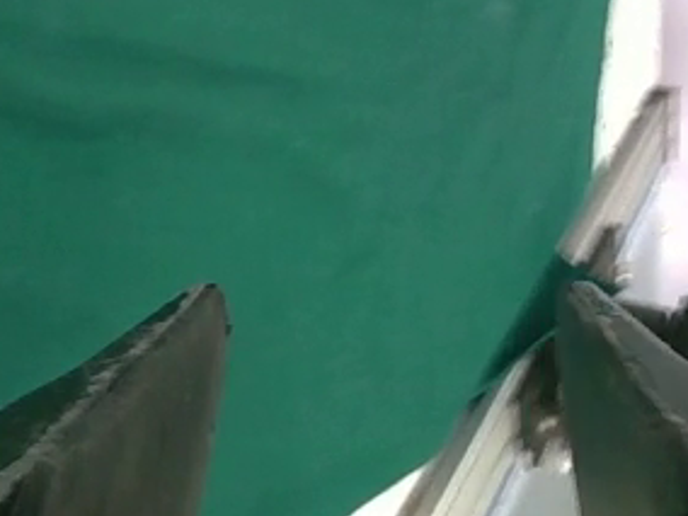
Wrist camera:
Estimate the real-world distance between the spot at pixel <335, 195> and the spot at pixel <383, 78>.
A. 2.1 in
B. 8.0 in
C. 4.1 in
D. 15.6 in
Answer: A
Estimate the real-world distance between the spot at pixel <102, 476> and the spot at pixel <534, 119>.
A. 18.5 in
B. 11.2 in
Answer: A
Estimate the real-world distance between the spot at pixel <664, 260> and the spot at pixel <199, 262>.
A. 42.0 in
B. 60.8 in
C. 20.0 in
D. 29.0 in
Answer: D
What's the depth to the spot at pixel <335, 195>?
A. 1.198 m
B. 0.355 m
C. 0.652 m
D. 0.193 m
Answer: B
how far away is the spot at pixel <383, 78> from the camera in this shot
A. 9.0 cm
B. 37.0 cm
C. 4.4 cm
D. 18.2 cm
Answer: B
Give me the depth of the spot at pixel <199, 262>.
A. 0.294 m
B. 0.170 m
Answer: A
